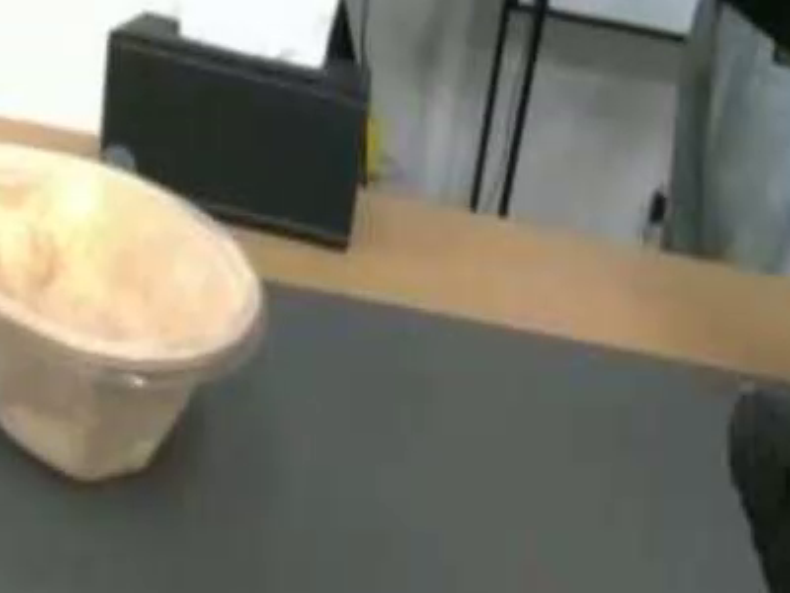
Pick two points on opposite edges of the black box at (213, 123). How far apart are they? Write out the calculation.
Physical size ≈ 19.8 cm
Edge pixels: (105, 96), (364, 161)
Size in the image = √((364 − 105)² + (161 − 96)²) = 267 px
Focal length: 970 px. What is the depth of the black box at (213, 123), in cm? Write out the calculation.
Distance from the camera = focal length × physical size ÷ size in the image = 970 × 19.8 ÷ 267 = 71.9 cm
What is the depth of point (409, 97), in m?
3.428
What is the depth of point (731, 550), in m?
0.471
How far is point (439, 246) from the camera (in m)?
0.813
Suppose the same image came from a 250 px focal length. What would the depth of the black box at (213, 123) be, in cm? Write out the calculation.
Distance from the camera = focal length × physical size ÷ size in the image = 250 × 19.8 ÷ 267 = 18.5 cm
